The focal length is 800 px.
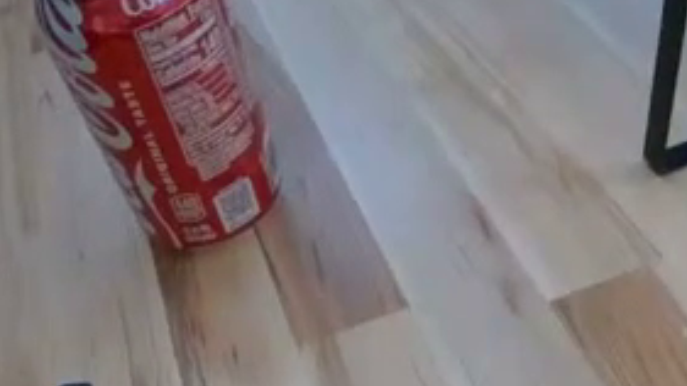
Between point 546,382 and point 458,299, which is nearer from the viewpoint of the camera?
point 546,382

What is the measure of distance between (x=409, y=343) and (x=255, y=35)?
0.730 feet

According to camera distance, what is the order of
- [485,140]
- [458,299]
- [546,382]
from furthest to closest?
[485,140]
[458,299]
[546,382]

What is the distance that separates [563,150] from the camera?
0.339 m

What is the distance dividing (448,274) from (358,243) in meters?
0.040

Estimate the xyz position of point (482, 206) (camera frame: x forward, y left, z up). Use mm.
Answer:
(322, -54, -6)

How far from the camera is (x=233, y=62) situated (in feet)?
0.951

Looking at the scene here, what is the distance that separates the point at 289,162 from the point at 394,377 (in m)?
0.126

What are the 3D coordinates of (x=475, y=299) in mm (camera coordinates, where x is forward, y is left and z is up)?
(290, -47, -39)

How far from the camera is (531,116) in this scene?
14.05 inches

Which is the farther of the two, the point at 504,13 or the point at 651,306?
the point at 504,13

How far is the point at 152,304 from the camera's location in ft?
1.026

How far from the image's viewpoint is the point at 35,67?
459 mm

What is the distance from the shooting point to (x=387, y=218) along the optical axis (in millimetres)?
326

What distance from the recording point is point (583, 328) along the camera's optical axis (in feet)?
0.900

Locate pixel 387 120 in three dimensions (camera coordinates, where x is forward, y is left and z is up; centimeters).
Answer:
(37.0, -1.9, 3.2)

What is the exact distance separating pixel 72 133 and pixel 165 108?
6.00 inches

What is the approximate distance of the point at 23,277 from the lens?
0.335 metres

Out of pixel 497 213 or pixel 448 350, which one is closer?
pixel 448 350

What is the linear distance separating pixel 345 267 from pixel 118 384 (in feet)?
0.324

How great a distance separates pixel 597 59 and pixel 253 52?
17.0 centimetres

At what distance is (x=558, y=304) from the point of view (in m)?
0.283

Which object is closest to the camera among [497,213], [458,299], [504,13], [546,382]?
[546,382]
